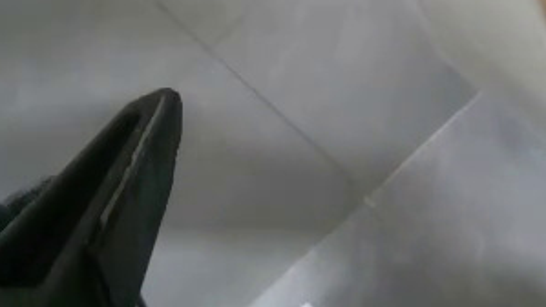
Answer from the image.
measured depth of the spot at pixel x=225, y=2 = 64.2 centimetres
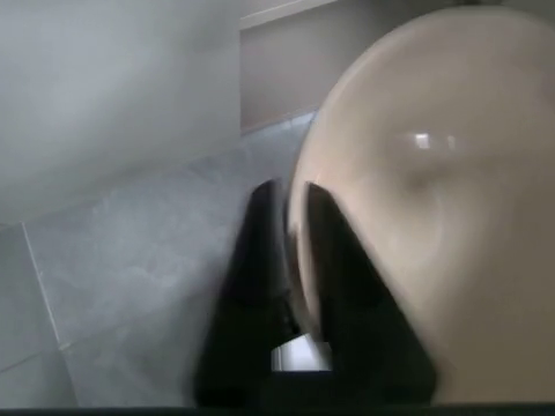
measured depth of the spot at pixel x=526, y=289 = 15.6 centimetres
